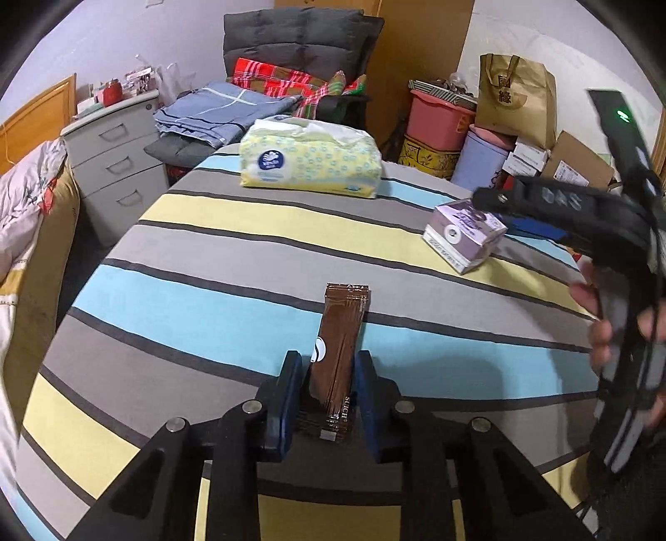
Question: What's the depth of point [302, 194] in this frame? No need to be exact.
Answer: 22 cm.

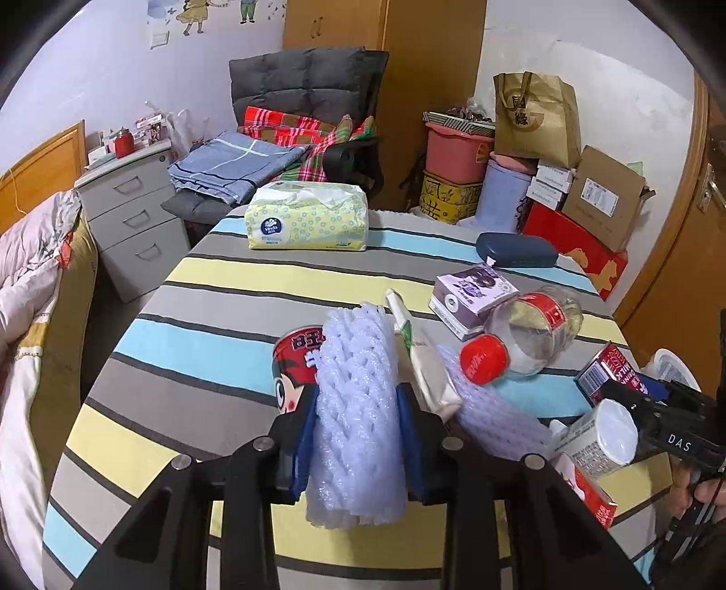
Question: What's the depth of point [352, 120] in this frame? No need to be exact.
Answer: 57 cm.

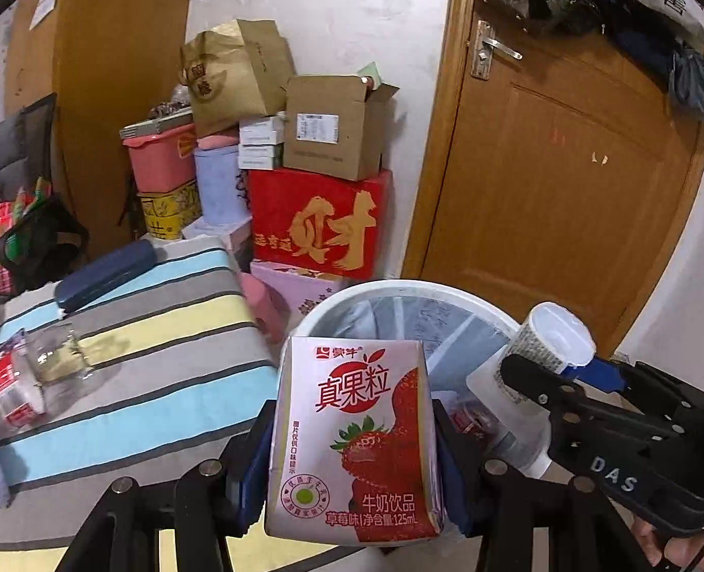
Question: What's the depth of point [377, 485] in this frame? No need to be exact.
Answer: 7 cm.

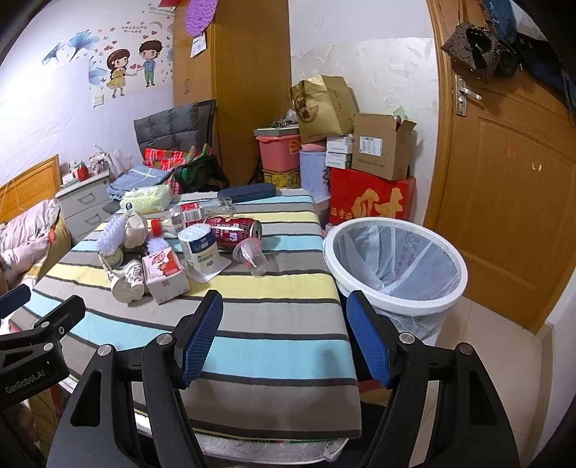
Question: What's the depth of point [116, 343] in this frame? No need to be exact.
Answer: 18 cm.

